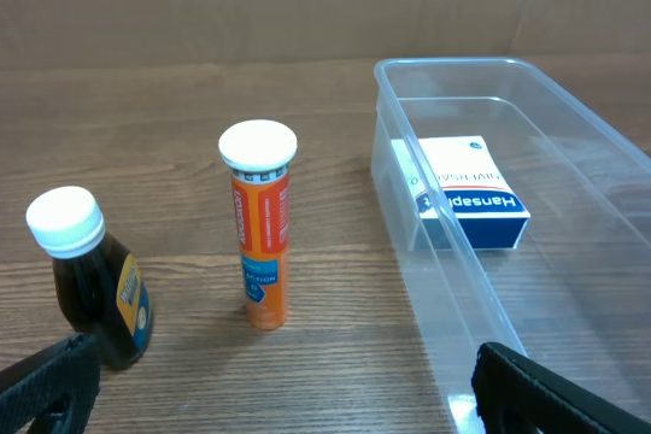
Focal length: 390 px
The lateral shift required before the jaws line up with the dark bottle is 91mm to the left.
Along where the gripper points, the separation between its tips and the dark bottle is 87mm.
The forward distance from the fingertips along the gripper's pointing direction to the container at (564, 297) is 151mm.
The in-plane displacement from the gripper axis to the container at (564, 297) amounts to 196mm to the right and 97mm down.
